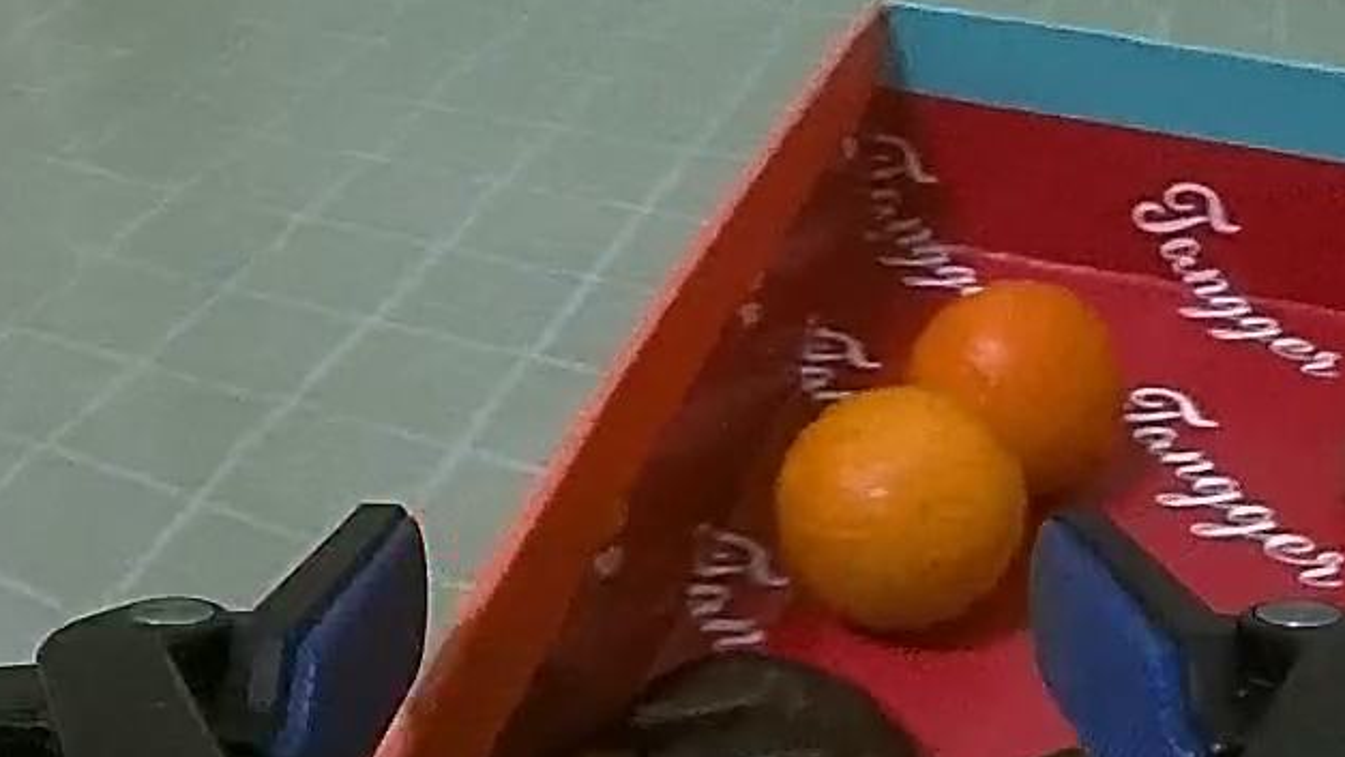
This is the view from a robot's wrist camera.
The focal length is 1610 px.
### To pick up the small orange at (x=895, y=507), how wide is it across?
3.9 cm.

